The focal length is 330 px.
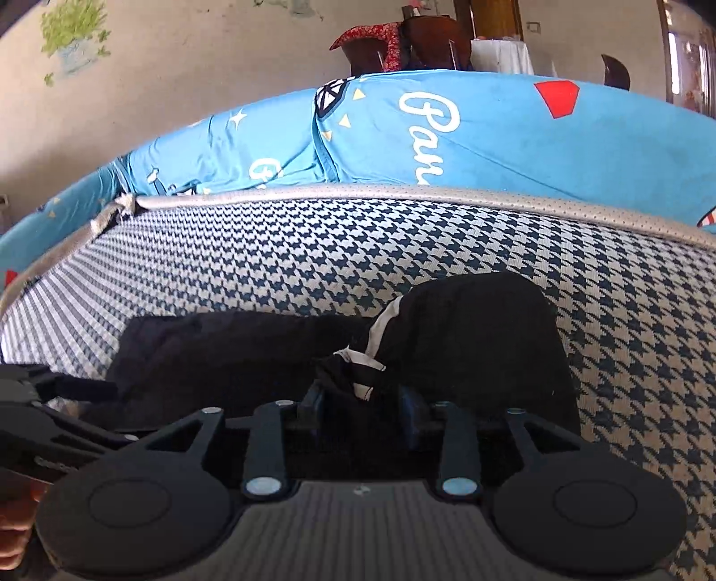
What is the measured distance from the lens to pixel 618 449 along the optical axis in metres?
0.135

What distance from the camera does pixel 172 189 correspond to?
65.7 centimetres

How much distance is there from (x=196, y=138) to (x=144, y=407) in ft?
1.938

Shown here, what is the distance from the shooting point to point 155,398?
22.1 cm

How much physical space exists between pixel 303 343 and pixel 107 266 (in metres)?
0.522

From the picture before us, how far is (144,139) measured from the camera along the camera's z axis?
1.063m

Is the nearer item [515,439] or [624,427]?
[515,439]

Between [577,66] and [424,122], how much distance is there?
235.9 centimetres

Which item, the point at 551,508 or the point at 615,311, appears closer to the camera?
the point at 551,508

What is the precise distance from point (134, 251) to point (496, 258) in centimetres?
58.5

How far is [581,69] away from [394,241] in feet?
8.266

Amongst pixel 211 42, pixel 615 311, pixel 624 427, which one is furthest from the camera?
pixel 211 42

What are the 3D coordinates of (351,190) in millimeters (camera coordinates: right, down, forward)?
(-13, -168, 446)

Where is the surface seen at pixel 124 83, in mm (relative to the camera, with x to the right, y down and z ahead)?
(-985, -948, 877)

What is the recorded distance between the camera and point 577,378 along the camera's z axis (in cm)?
18.1

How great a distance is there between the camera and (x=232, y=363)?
23.4cm

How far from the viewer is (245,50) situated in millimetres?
1187

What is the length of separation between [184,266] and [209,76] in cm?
133.6

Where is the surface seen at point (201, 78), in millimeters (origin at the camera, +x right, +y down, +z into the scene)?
(-723, -1055, 1117)

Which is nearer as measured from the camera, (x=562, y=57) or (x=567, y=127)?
(x=567, y=127)

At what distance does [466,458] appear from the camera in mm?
65

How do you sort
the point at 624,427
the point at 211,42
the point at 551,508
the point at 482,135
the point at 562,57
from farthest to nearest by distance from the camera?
1. the point at 562,57
2. the point at 211,42
3. the point at 482,135
4. the point at 624,427
5. the point at 551,508

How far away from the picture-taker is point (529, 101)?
312 millimetres
